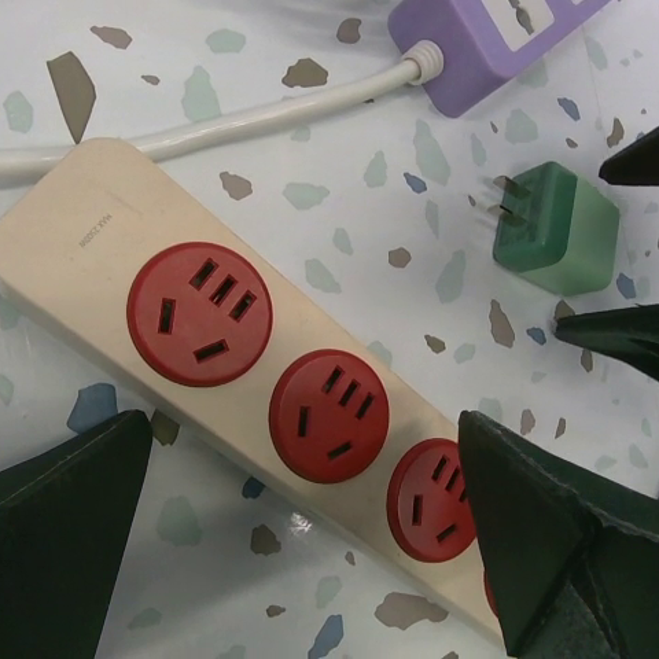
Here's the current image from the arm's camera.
(1) Is the strip of image to the left of the cream power strip located at [107, 254] wider than the strip to its right?
Solution: no
(2) Which way would a fan aimed from the cream power strip located at [107, 254] at the green charger plug push the air, right or left as seen by the camera?
Solution: right
(3) If this image were displayed mirrored, would the green charger plug show up on the right or left half?
Solution: left
